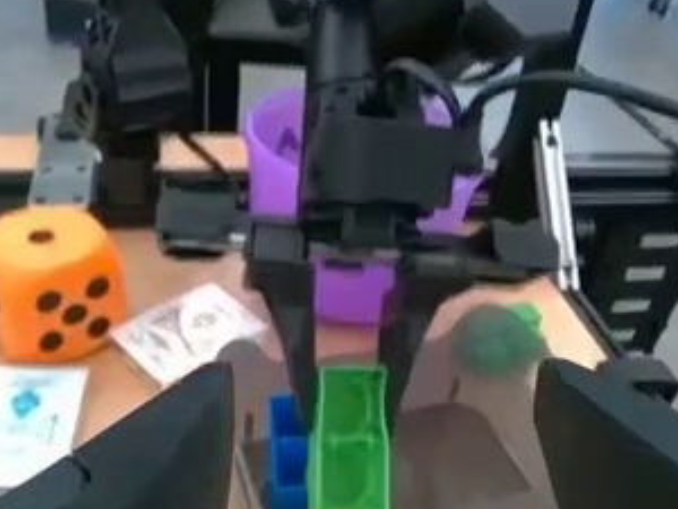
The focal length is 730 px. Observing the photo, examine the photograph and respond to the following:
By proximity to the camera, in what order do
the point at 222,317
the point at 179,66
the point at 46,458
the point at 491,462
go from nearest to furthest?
the point at 46,458, the point at 491,462, the point at 222,317, the point at 179,66

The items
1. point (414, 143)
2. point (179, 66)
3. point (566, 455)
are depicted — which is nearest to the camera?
point (566, 455)

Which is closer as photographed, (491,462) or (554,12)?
(554,12)

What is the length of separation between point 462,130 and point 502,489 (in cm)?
25.3

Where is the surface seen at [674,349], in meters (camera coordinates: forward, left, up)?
(1.949, -0.880, -0.249)

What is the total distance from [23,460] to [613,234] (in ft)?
1.92

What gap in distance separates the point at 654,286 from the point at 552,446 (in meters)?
0.76

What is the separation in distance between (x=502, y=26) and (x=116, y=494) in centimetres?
25.3

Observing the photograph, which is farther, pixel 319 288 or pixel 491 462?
pixel 319 288

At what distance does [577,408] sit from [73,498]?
0.199 ft

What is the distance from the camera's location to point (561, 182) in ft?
2.15

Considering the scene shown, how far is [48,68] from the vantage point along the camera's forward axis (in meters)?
2.93

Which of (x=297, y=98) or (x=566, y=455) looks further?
(x=297, y=98)

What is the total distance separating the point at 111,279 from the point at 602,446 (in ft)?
1.43

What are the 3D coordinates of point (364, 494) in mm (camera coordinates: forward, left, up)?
(316, -11, -103)

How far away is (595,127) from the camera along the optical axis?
3.09m

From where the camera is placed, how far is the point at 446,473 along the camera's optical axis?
453 mm

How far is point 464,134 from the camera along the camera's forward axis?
29.0 cm

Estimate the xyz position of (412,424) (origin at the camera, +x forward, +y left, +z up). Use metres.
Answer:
(0.482, -0.048, -0.111)

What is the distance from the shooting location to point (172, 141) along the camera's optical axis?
749 mm

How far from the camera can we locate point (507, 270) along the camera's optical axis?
334mm

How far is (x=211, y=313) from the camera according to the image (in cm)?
52.5

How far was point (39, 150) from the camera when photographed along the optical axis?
0.68m
